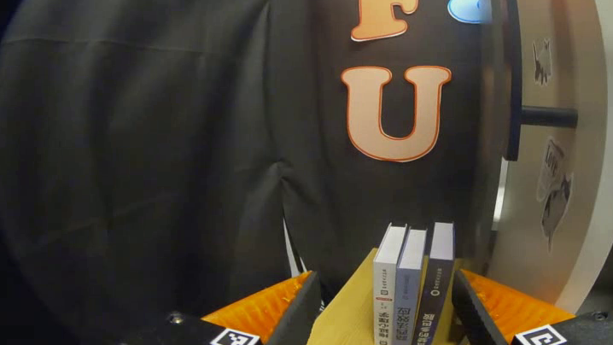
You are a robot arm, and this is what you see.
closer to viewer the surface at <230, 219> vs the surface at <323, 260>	The surface at <230, 219>.
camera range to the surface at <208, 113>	691mm.
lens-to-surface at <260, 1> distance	748mm.
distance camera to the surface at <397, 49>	723mm.
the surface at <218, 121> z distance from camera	720mm.
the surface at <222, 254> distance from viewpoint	742mm.
